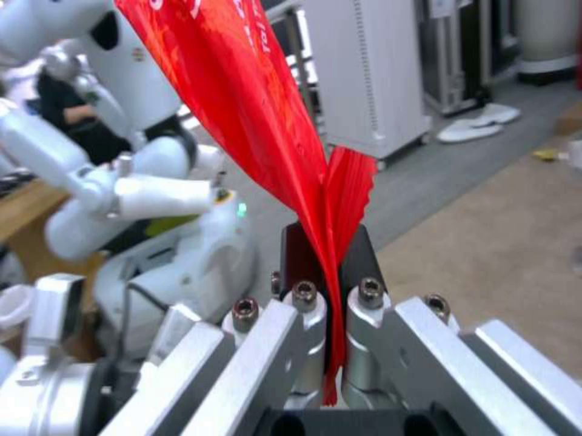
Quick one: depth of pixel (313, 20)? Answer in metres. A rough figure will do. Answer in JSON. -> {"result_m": 1.6}
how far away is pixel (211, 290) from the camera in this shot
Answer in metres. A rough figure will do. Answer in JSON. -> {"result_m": 0.9}
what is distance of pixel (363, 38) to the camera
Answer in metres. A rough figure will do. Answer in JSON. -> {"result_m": 1.3}
